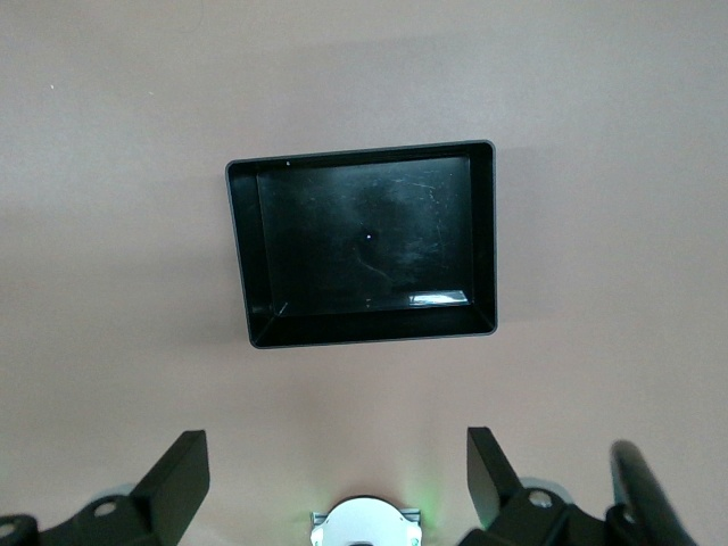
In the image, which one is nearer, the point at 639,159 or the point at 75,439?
the point at 639,159

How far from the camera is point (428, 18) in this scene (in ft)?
1.869

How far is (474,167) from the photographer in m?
0.596

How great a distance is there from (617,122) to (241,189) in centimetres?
51.0

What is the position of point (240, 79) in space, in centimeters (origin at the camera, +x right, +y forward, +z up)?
(-17.3, 59.8, 26.8)

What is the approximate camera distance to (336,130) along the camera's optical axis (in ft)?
1.998

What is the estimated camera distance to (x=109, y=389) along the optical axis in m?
0.717

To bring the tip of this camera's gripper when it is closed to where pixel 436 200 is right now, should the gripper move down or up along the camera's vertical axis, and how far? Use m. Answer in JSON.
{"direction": "up", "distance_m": 0.165}

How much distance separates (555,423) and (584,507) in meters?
0.168

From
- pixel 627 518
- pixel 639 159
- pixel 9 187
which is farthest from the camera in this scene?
pixel 9 187

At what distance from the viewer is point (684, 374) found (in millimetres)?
665

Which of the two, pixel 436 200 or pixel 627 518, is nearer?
pixel 627 518

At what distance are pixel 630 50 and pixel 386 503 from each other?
76.4 centimetres

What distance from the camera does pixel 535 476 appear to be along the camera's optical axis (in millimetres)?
718

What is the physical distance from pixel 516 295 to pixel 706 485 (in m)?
0.454

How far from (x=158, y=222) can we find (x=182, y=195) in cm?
5.7

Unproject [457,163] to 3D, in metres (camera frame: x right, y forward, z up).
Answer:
(0.126, 0.611, 0.155)

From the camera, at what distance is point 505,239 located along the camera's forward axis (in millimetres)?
633

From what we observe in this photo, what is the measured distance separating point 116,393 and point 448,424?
0.545 meters

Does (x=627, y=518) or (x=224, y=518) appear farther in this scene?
(x=224, y=518)

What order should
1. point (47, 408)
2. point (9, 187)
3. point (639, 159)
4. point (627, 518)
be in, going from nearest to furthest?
1. point (627, 518)
2. point (639, 159)
3. point (9, 187)
4. point (47, 408)

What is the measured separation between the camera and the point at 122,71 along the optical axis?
60.2 cm

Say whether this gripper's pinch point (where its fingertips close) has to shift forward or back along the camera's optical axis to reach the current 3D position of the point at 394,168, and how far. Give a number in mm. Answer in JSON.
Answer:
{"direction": "forward", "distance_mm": 453}

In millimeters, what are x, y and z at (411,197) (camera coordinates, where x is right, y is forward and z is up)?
(63, 625, 110)

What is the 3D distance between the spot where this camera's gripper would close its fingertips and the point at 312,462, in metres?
0.626

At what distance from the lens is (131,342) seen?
69.6cm

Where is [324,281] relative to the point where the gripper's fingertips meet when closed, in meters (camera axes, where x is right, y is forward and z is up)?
(-0.052, 0.497, 0.050)
